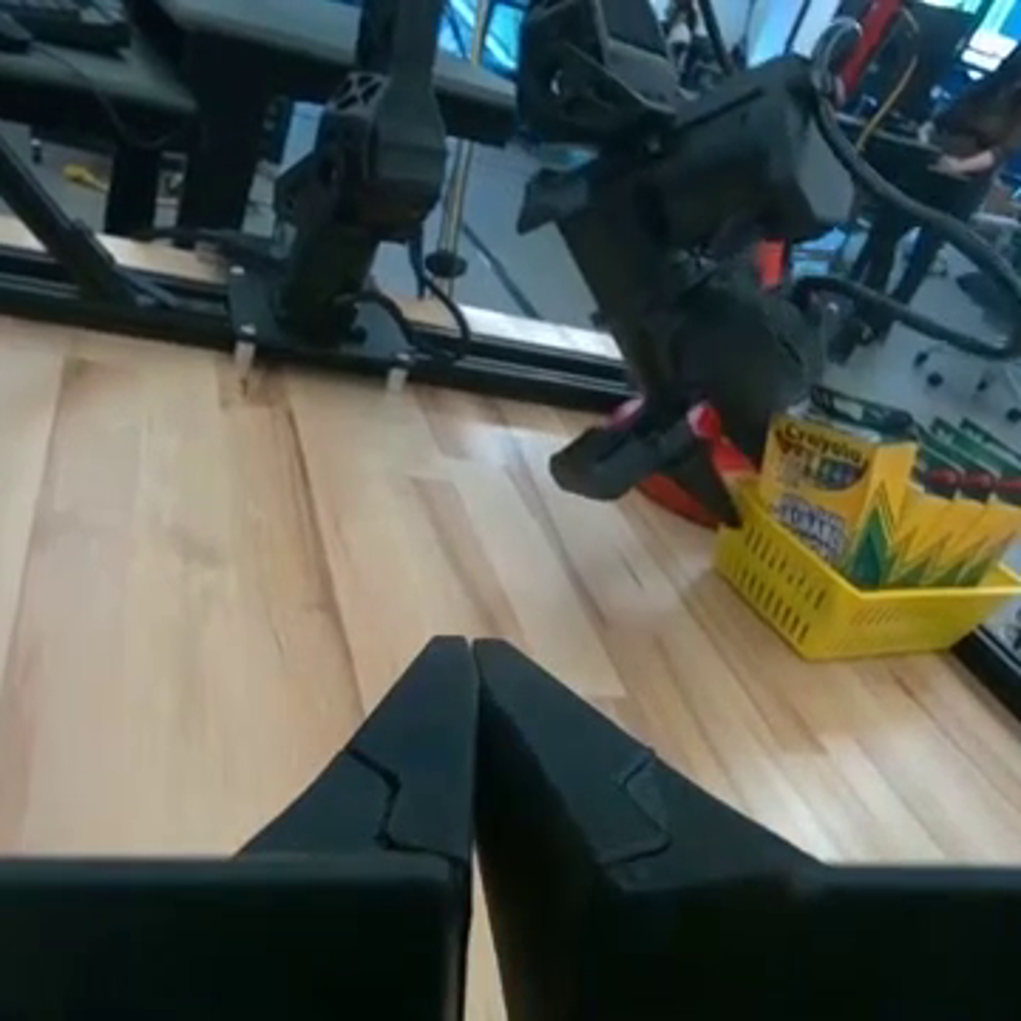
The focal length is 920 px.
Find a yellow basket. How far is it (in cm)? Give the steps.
Pixel: (840, 622)
Edges: (717, 553), (969, 631)
Apparent size = sqrt((969 - 717)**2 + (631 - 553)**2) = 264 px
Physical size ~ 15.1 cm
Distance = focal length * physical size / apparent size = 920 * 15.1 / 264 = 52.6 cm
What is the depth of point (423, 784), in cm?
6.9
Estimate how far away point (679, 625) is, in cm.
50.0
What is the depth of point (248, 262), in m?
0.694
